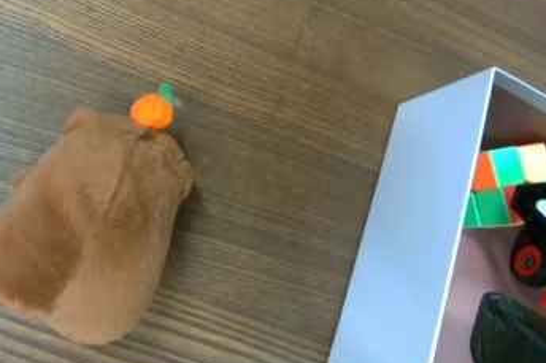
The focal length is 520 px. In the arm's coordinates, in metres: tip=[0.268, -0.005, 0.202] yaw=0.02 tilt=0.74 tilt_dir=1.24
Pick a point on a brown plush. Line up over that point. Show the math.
Brown plush: at (75, 244)
Where the gripper would land: (130, 279)
Error right in the image ≈ -0.025 m
Error up in the image ≈ 0.014 m
Image right, in the arm's axes = (cos(yaw), sin(yaw)) = (cos(0.02), sin(0.02)) = (1.000, 0.020)
Image up, in the arm's axes = (-sin(yaw), cos(yaw)) = (-0.020, 1.000)
Move = error right × image right + error up × image up = -0.025 × (1.000, 0.020) + 0.014 × (-0.020, 1.000) = (-0.025, 0.013) m
Target = tip + move = (0.268, -0.005) + (-0.025, 0.013) = (0.243, 0.008) m
Distance to move = √((-0.025)² + 0.013²) = 0.028 m
Already lined up (within 0.02 m)? 0.028 ≥ 0.02, so no
